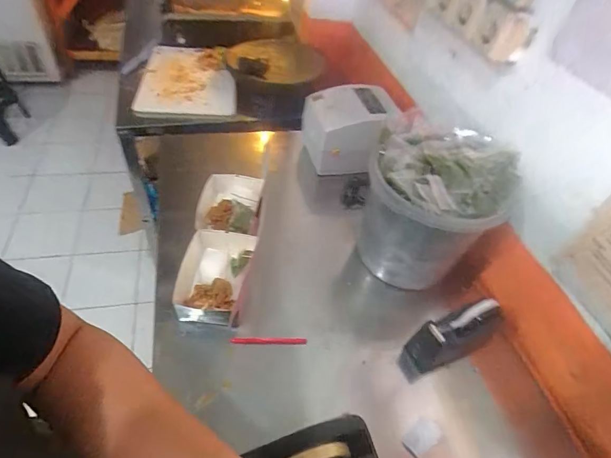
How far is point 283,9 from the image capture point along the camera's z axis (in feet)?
4.44

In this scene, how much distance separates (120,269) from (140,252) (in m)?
0.12

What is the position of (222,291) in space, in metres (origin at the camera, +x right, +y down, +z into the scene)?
(-0.152, 0.114, 0.678)

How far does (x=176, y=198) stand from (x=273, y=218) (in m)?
0.33

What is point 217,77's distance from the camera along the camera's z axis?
1212 mm

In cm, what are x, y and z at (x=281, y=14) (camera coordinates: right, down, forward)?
(-9.3, -79.4, 138.6)

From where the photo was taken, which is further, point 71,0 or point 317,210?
point 71,0

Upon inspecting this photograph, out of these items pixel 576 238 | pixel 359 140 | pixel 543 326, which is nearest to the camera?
pixel 576 238

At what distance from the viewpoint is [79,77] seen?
2370 mm

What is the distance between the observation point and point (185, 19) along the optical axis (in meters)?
1.39

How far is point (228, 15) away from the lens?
1237 mm

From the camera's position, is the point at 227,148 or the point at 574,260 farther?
the point at 227,148

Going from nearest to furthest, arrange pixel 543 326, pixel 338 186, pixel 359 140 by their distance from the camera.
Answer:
pixel 543 326
pixel 359 140
pixel 338 186

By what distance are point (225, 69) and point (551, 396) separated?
118.4cm

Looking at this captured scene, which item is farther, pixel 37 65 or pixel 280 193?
pixel 37 65

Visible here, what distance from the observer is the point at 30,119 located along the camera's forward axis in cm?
199.5

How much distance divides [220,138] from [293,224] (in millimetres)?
326

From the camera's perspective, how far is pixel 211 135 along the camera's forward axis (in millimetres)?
1045

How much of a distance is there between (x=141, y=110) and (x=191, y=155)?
9.42 inches

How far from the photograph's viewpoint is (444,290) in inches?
33.01

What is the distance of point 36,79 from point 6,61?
154 mm

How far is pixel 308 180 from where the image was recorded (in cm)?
102.8

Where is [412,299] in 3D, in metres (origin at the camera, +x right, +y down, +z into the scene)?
(0.237, 0.159, 0.857)
